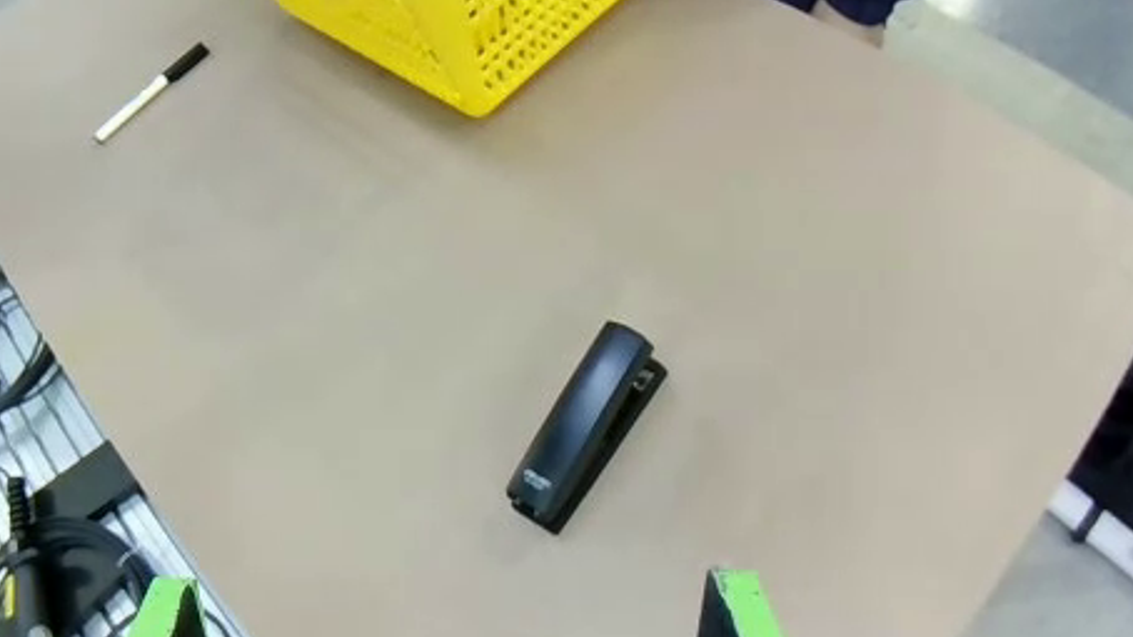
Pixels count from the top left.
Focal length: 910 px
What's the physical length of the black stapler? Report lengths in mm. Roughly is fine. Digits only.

114

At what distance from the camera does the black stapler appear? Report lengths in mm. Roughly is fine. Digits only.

483

